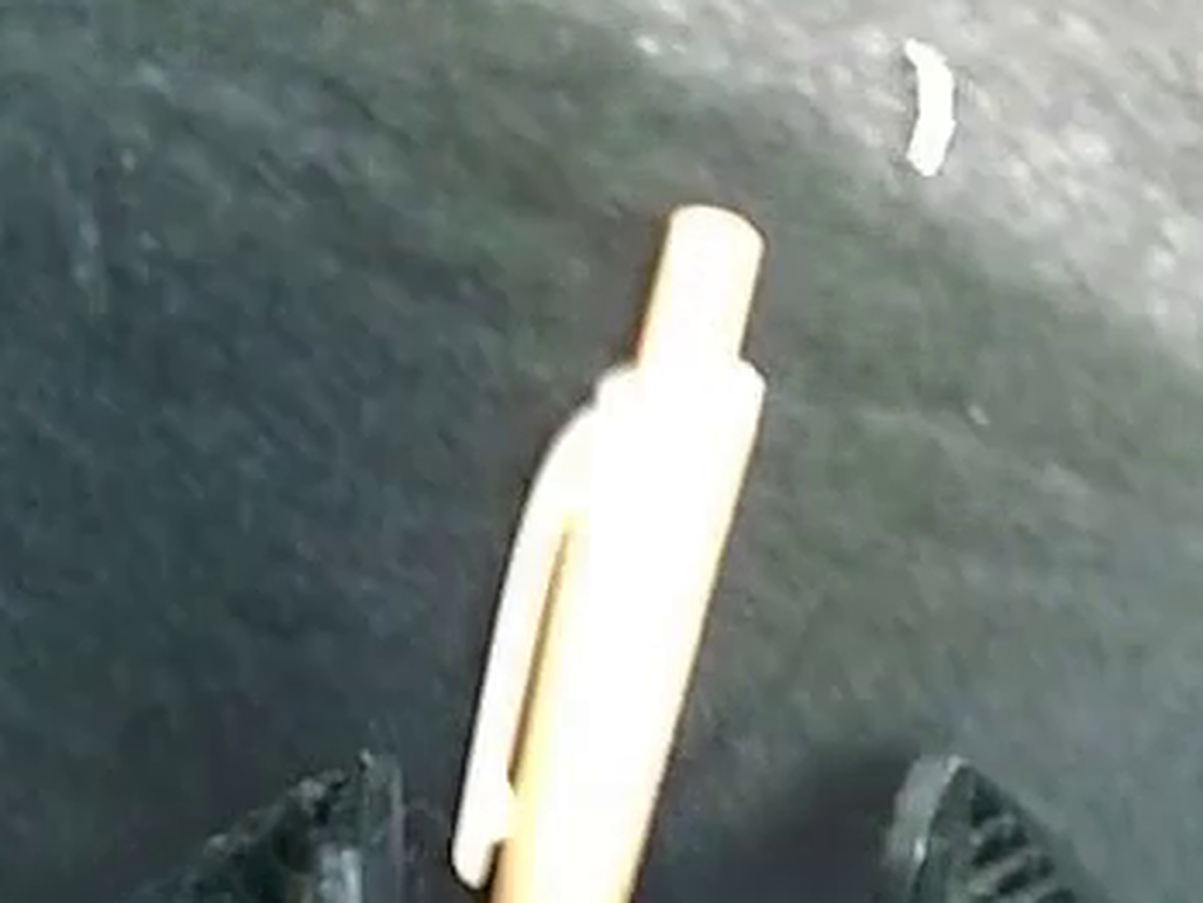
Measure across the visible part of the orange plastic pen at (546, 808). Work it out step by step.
Real span ≈ 1.6 cm
Edges: (463, 787), (646, 835)
Apparent span = √((646 - 463)² + (835 - 787)²) = 189 px
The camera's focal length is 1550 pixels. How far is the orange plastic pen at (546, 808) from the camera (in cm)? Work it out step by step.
Distance = focal length · real span / apparent span = 1550 · 1.6 / 189 = 13.1 cm
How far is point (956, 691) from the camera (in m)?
0.128
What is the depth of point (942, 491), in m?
0.120
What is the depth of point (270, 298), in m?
0.114
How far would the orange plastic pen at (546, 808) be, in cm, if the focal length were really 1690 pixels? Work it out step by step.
Distance = focal length · real span / apparent span = 1690 · 1.6 / 189 = 14.3 cm
